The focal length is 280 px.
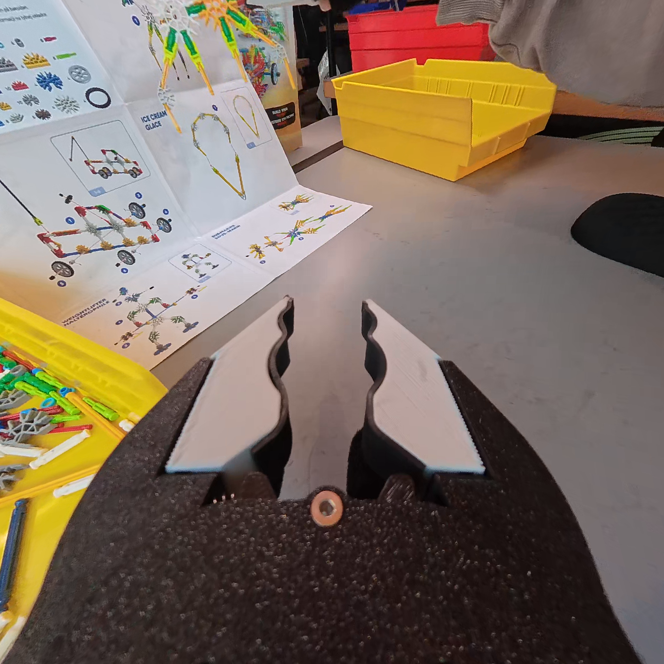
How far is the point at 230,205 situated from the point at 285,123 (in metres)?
0.263

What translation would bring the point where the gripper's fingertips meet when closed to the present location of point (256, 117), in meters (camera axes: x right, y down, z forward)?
(-0.108, -0.291, 0.243)

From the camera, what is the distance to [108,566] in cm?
4.8

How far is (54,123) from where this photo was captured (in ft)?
0.825

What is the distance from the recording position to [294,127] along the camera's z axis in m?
0.547

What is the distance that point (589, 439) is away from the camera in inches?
6.89

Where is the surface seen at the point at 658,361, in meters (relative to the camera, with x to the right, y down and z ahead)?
(0.241, 0.022, 0.205)

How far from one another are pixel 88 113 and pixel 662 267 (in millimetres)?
555

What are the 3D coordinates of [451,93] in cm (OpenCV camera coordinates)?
(22.8, -45.5, 53.1)

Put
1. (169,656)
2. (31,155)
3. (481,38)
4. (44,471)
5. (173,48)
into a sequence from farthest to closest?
(481,38) → (173,48) → (31,155) → (44,471) → (169,656)

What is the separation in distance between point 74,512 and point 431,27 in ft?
2.647

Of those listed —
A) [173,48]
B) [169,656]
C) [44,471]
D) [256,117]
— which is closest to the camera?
[169,656]

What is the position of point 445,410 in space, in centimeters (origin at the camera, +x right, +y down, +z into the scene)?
(3.1, 2.2, 7.7)

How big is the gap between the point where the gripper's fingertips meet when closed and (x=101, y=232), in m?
0.304

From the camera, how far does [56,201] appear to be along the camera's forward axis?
268mm

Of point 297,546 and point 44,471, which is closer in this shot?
point 297,546

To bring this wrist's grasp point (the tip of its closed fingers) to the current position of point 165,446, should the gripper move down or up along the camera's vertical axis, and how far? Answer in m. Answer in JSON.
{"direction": "down", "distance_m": 0.042}

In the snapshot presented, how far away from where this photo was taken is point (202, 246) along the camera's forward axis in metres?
0.359

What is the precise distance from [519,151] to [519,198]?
0.178m

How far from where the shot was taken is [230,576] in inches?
1.72

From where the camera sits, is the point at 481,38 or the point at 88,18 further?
the point at 481,38

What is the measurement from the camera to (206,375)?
0.088m

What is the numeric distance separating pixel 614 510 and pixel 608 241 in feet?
0.848

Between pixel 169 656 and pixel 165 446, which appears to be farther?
pixel 165 446

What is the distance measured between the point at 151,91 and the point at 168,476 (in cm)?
40.5

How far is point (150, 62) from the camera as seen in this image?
292 mm

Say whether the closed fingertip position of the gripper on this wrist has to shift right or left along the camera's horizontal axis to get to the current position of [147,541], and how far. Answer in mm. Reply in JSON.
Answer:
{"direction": "left", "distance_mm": 34}
